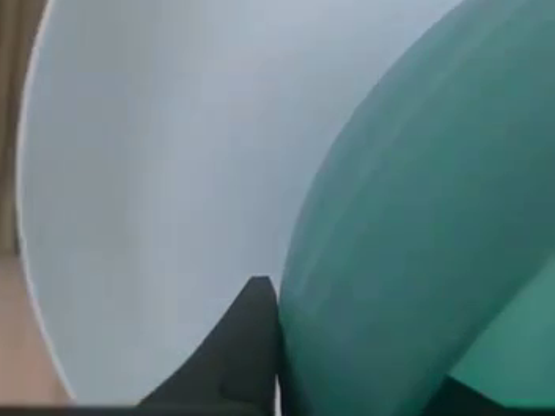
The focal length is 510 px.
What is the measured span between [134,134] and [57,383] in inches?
3.37

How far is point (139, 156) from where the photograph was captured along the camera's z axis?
12.9cm

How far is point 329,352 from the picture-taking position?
69 mm

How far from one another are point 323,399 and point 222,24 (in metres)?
0.10

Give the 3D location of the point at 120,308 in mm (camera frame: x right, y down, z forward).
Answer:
(-43, 28, 134)

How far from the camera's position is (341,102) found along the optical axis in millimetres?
142

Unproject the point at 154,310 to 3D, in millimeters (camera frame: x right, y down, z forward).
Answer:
(-35, 29, 141)

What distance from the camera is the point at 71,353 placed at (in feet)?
0.41

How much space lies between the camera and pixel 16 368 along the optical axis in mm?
148

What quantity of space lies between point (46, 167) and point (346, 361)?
0.09 meters

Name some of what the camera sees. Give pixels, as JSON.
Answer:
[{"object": "bowl", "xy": [464, 261]}]

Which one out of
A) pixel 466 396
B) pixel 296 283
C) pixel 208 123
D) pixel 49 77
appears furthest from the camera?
pixel 208 123

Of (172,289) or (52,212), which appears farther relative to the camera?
(172,289)

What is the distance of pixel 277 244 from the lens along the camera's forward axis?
0.15 meters

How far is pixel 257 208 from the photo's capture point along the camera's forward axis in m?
0.14

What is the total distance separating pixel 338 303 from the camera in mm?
72

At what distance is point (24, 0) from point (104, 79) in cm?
3.3

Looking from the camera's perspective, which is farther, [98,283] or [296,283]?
[98,283]
